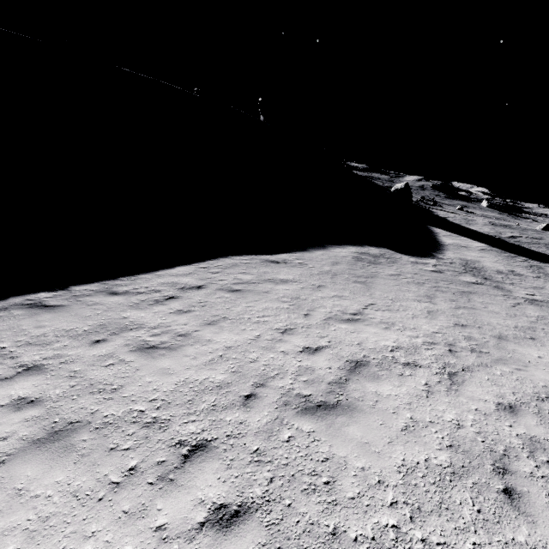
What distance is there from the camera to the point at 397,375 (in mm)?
6367

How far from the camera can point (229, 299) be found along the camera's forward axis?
9.54 meters

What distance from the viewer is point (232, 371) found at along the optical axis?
19.8 ft

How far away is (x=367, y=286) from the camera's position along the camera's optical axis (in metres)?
12.1

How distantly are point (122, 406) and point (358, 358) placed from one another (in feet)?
17.1

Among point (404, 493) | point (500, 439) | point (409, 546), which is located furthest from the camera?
point (500, 439)

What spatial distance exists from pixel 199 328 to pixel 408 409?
5373 mm

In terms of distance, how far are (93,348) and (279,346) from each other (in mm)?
4433

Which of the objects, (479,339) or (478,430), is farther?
(479,339)

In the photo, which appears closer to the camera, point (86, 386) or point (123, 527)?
point (123, 527)

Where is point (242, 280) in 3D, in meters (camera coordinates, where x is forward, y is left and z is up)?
(11.22, 1.31, -0.26)

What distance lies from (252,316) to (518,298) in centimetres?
1410

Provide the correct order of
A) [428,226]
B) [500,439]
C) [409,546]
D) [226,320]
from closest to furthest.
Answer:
[409,546], [500,439], [226,320], [428,226]

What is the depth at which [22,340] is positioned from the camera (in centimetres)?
659

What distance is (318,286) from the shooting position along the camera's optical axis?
11.5m

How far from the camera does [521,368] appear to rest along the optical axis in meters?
7.20

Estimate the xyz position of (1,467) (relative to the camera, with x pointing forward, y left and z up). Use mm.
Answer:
(3770, 3752, -2656)

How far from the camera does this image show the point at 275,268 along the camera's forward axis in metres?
13.0

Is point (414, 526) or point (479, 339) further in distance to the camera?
point (479, 339)

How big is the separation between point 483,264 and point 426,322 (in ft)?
55.6

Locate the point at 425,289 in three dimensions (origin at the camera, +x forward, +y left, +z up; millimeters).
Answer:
(12805, -7063, -700)

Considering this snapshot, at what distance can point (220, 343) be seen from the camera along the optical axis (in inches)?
278

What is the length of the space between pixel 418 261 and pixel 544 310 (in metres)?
7.15
